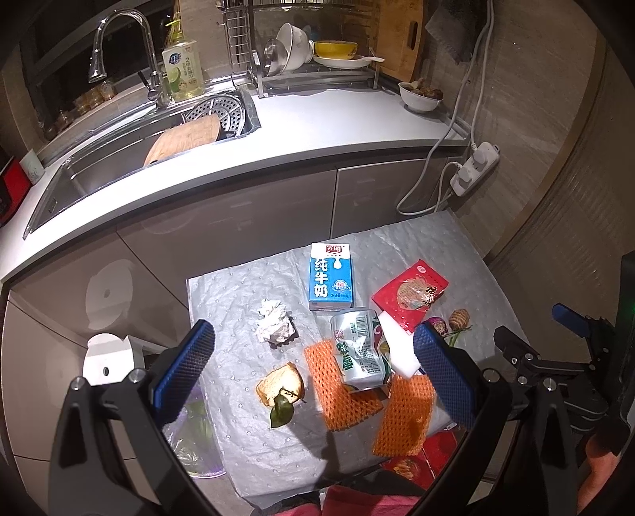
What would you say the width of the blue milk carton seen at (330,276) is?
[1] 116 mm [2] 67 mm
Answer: 2
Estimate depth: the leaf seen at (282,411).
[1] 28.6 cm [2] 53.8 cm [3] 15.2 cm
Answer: 1
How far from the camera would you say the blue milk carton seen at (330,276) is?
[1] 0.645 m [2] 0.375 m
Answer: 2
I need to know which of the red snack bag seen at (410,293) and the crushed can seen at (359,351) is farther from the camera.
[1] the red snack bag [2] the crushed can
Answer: 1
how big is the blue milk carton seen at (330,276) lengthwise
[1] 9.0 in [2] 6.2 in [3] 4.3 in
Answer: 3
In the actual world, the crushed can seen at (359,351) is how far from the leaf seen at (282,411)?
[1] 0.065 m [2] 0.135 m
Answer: 2
